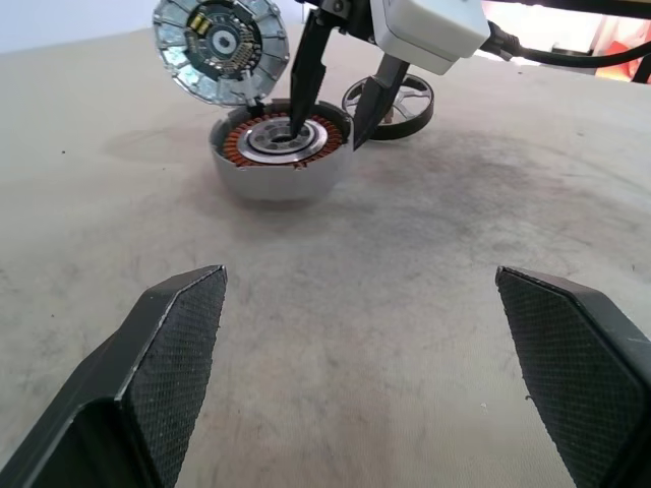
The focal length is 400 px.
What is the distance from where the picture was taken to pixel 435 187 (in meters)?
0.285

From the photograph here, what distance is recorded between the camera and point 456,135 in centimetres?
35.8

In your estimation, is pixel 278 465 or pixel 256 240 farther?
pixel 256 240

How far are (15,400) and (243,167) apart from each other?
155mm

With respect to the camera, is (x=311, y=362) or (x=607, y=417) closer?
(x=607, y=417)

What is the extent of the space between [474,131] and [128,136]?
0.308 m

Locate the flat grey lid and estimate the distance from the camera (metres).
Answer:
(222, 49), 0.236 metres

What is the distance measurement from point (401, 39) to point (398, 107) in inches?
7.11

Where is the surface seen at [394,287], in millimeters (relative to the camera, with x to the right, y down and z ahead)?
(35, 21, 207)

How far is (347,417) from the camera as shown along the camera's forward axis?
152 millimetres

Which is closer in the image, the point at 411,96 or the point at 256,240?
the point at 256,240

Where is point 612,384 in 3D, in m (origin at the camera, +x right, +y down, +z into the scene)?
(0.045, 0.022, 0.062)

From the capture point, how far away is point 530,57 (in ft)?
0.659

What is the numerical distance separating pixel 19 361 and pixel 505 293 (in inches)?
7.57

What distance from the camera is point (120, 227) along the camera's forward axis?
9.47 inches

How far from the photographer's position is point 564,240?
0.244 m

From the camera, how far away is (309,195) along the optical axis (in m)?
0.249

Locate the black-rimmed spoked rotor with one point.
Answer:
(393,102)

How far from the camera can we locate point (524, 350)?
90mm
